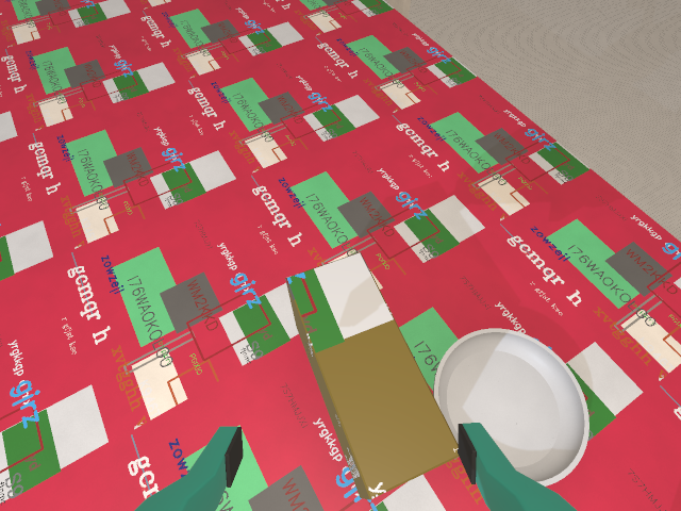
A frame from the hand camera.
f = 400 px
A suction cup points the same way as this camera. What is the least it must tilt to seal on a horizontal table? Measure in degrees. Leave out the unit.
31
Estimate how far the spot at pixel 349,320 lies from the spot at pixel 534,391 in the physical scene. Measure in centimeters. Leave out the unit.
14.7
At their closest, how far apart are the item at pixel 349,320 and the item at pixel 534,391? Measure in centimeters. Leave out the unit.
1.3
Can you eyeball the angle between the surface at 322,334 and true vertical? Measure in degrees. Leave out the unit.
90
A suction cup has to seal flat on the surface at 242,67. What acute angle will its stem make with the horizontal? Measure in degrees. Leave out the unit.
90
